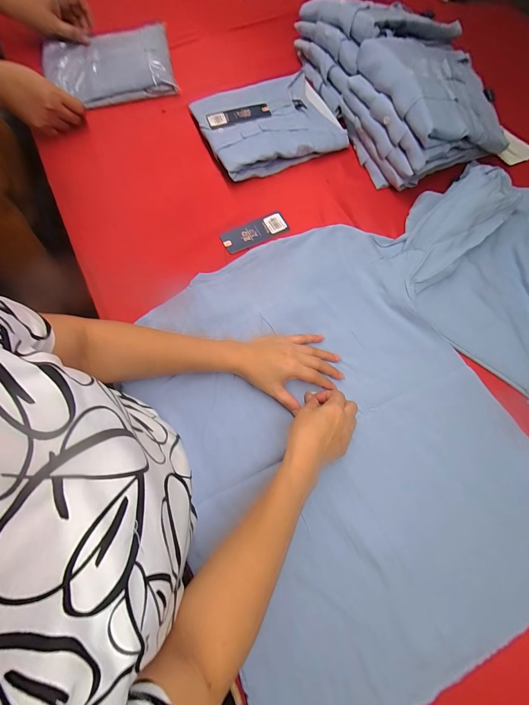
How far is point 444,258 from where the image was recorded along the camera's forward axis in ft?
1.54

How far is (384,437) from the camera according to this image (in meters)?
0.42

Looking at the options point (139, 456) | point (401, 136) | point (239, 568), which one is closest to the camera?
point (139, 456)

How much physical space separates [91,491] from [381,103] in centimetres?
65.2

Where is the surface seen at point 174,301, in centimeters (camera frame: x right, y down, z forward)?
(-14.8, -8.4, 46.1)

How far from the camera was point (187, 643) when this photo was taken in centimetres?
24.8

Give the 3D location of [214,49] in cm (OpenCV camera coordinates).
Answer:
(-11.4, -68.5, 63.7)

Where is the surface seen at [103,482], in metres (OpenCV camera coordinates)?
(-0.123, 0.099, 0.216)

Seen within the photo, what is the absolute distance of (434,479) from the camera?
0.40 metres

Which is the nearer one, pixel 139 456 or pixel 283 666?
pixel 139 456

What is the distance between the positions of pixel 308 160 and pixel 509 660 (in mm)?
822

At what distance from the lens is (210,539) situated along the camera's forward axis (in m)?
0.37

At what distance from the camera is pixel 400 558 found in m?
0.37

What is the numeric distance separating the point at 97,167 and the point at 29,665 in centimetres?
68.4

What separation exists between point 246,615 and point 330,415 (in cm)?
21.3

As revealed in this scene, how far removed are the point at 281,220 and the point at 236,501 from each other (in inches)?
18.16

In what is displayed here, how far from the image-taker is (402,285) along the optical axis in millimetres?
460

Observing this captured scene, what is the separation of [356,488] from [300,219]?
0.48 metres

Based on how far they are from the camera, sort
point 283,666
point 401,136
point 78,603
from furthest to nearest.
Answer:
1. point 401,136
2. point 283,666
3. point 78,603

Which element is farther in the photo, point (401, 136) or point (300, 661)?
point (401, 136)

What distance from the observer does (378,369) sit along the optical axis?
1.460 ft

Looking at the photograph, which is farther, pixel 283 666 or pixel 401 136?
pixel 401 136

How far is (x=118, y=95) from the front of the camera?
0.56 m
